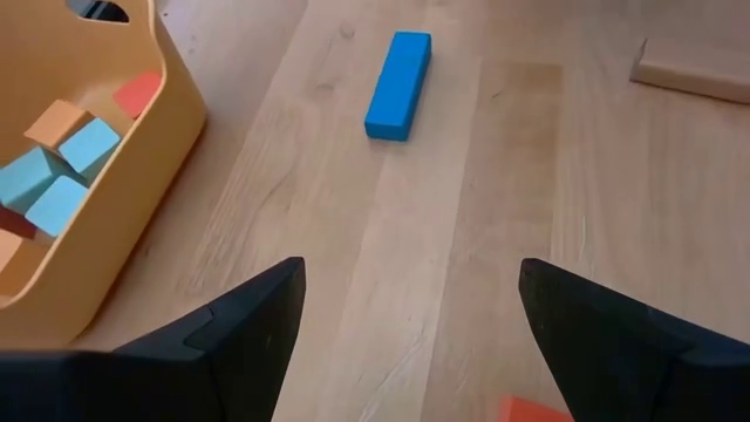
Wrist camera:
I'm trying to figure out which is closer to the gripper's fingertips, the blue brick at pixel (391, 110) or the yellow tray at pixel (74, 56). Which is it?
the blue brick

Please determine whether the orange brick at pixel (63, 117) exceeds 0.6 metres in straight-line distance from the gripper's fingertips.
no

